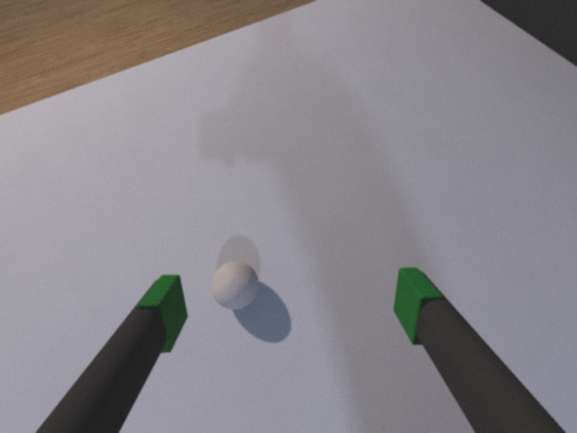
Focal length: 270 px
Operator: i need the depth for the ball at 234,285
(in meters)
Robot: 0.227 m.
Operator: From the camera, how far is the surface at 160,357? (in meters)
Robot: 0.243 m.
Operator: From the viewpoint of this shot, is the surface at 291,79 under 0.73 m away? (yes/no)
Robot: Yes.
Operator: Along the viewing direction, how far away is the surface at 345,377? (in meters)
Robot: 0.236 m.
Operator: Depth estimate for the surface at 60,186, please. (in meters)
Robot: 0.314 m.
